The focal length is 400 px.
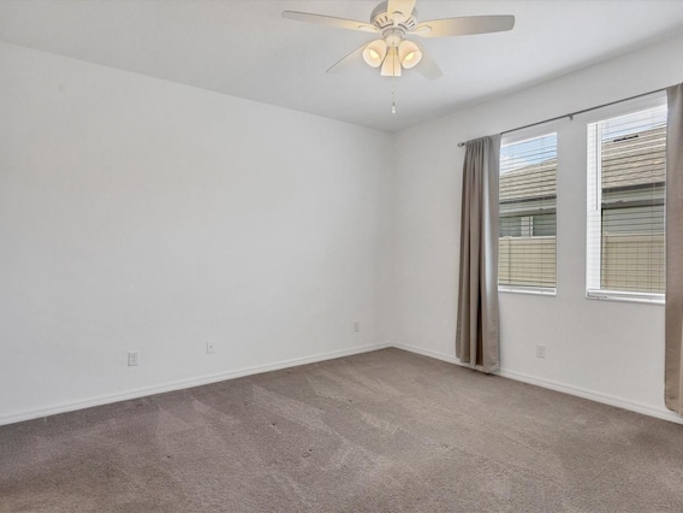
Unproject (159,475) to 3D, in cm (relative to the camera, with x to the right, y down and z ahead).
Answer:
(-99, 118, 215)

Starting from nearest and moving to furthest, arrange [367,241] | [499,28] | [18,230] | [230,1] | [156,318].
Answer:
[499,28] < [230,1] < [18,230] < [156,318] < [367,241]

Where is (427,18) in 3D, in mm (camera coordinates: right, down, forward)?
(554, -1531, 2562)

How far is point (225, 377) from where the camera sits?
3754 mm

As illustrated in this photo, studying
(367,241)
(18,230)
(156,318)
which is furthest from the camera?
(367,241)

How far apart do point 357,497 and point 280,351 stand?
2317mm

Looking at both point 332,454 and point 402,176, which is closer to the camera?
point 332,454

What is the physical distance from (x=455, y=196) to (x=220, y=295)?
2.64 meters

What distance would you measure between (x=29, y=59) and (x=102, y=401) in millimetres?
2620

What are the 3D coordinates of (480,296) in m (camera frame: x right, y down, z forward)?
(1.37, 0.40, 3.92)

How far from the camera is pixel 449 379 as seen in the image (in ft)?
12.3

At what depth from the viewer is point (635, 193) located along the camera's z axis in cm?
306

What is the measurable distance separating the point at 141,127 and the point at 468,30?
266 cm

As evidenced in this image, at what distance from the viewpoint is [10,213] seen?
2.83 meters

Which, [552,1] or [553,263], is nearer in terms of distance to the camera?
[552,1]

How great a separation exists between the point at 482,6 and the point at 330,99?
70.4 inches

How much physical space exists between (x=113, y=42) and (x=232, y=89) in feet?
3.40

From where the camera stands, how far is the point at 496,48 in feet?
9.50

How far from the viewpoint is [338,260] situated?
461 centimetres

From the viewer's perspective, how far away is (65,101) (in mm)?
3029

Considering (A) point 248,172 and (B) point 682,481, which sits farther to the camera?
(A) point 248,172

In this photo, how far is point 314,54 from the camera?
301 centimetres

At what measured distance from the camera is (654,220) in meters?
2.96
